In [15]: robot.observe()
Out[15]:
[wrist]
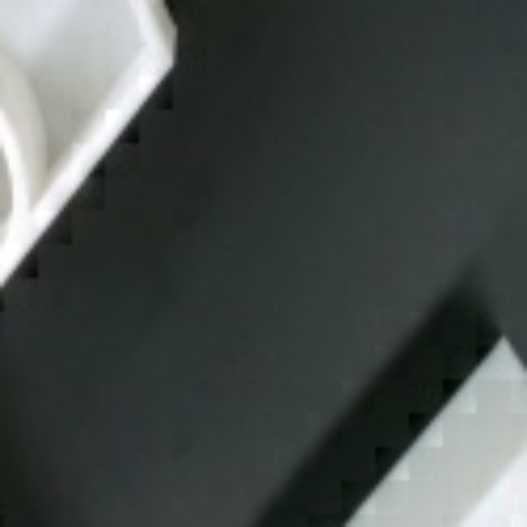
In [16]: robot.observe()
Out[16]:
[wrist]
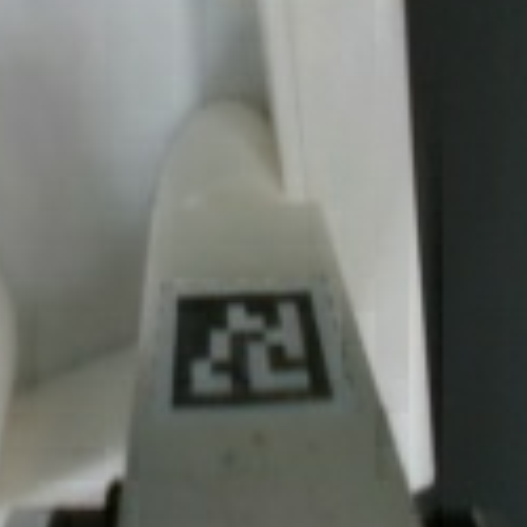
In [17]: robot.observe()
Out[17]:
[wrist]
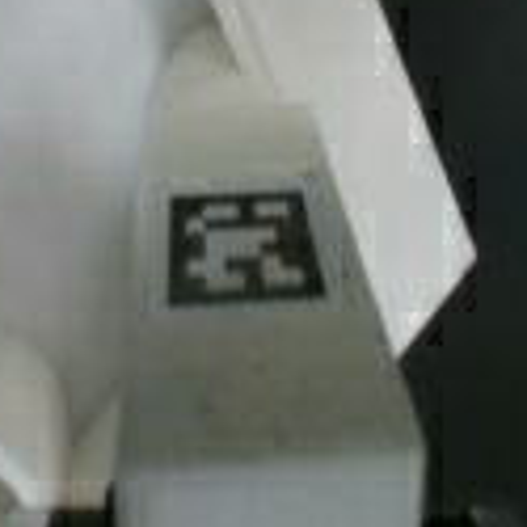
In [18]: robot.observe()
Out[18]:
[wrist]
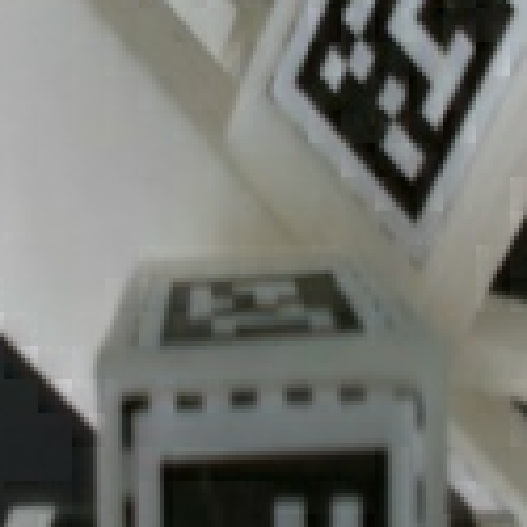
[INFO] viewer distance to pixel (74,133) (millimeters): 82
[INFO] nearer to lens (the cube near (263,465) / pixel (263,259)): cube near (263,465)
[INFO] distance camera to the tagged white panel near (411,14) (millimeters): 81
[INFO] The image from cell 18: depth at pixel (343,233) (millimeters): 86
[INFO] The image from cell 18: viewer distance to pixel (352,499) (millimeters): 57
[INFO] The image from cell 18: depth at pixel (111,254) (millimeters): 85
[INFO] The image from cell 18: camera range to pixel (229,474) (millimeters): 56
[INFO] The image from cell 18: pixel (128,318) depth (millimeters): 62
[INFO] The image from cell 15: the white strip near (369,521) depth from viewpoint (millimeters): 217
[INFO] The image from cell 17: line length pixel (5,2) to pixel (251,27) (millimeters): 59
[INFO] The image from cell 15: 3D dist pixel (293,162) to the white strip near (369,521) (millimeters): 70
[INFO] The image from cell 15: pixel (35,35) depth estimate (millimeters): 181
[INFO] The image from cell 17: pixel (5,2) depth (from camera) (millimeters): 144
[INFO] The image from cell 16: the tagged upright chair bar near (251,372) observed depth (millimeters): 83
